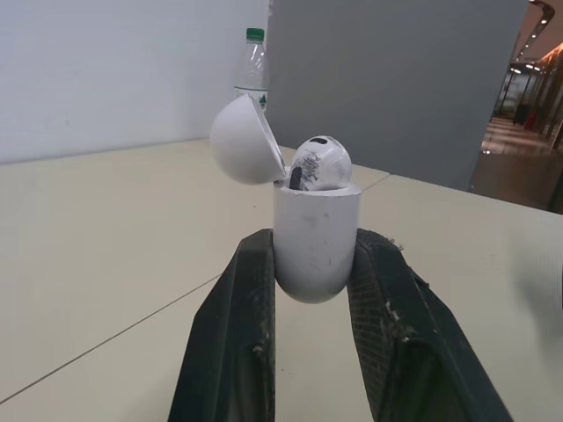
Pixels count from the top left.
Input: What's the z-distance of the spot at pixel (356,255) from the camera?
Output: 3.3 inches.
Input: At what distance from the camera does the spot at pixel (384,175) appear?
Output: 25.5 inches.
Input: Along the viewing direction, how far away is the spot at pixel (280,229)?
Output: 3.2 inches.
Input: If I'm looking through this camera, how far away is the spot at pixel (316,273)?
Output: 3.1 inches.
Input: Please tell me the depth of the spot at pixel (352,228) as seen from the camera.
Output: 3.1 inches.
Input: Which one is less deep in the scene, the spot at pixel (23,362) or the spot at pixel (427,301)?
Output: The spot at pixel (427,301).
Input: What's the spatial distance between the spot at pixel (384,175) and the spot at pixel (427,301)?
Output: 24.0 inches.
